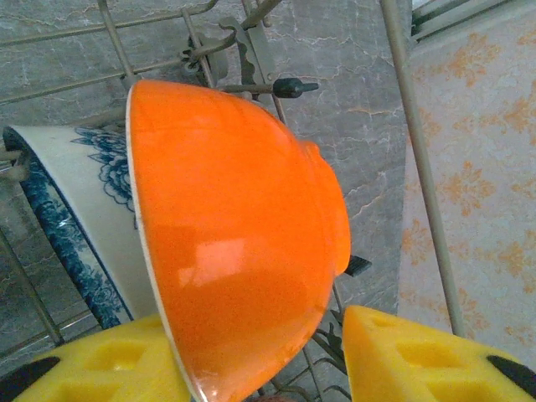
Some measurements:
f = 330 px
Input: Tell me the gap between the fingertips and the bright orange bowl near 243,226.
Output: about 36 mm
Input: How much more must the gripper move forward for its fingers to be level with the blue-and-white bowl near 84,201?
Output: about 17 mm
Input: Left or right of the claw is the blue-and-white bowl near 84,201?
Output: left
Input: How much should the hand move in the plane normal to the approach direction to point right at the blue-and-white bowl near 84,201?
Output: left by 55 mm; up by 30 mm
